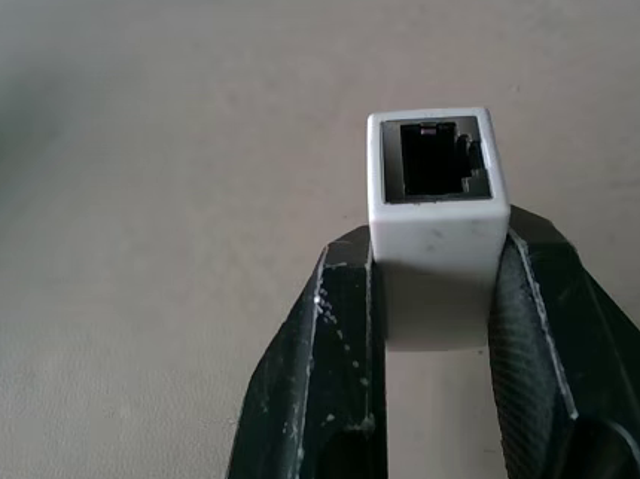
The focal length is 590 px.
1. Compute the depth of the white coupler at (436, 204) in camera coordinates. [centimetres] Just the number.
7.3
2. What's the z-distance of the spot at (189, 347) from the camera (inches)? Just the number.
4.4
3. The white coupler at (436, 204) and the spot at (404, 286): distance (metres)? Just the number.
0.016
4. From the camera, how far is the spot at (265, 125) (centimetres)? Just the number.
15.2
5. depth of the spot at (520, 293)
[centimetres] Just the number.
7.3
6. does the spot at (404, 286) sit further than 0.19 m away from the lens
No.
